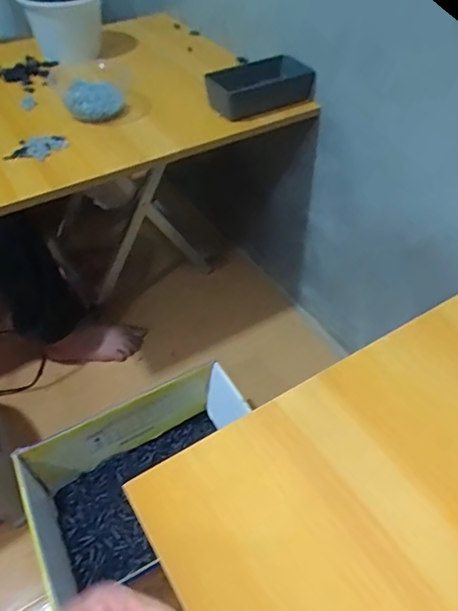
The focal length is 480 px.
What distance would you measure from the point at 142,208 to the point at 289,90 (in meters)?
0.362

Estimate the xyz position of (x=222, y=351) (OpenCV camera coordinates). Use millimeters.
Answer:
(-16, 110, 1138)

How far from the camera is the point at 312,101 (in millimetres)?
874

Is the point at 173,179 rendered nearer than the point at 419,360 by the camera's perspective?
No

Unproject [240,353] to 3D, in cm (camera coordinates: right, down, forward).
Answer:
(2.7, 11.6, 114.9)

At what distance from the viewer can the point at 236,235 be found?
1.384 m

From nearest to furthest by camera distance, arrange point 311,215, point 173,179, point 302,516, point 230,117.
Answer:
1. point 302,516
2. point 230,117
3. point 311,215
4. point 173,179

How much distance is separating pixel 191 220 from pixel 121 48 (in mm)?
430

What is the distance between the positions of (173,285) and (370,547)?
101.8 cm

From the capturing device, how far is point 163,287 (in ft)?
4.337

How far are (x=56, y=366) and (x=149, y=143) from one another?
0.537m

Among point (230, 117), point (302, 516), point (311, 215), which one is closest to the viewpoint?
point (302, 516)

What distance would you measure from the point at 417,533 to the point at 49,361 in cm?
89.4

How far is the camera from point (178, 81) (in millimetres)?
924

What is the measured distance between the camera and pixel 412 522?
390mm

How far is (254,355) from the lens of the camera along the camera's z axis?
1.156 metres

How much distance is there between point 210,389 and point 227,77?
1.856 feet

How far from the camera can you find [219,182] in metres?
1.222

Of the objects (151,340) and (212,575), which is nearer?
(212,575)

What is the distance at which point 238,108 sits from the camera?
0.826 meters

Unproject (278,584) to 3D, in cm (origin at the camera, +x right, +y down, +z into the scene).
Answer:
(3.7, 20.6, 35.1)

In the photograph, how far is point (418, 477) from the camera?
42.0cm

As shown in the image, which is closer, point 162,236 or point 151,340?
point 151,340
